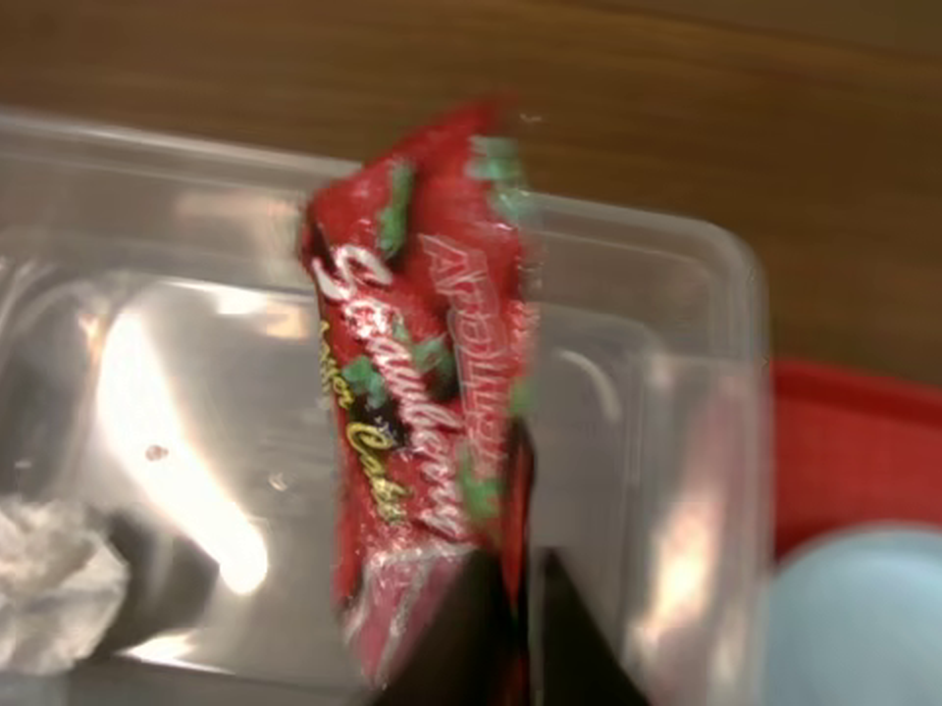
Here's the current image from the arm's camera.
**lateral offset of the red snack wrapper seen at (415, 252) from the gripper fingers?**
My estimate is 14 mm to the left.

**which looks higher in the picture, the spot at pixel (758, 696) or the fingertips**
In the picture, the fingertips appear higher than the spot at pixel (758, 696).

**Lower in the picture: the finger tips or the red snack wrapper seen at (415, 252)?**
In the picture, the finger tips appear lower than the red snack wrapper seen at (415, 252).

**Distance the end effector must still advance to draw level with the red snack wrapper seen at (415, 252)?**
17 mm.

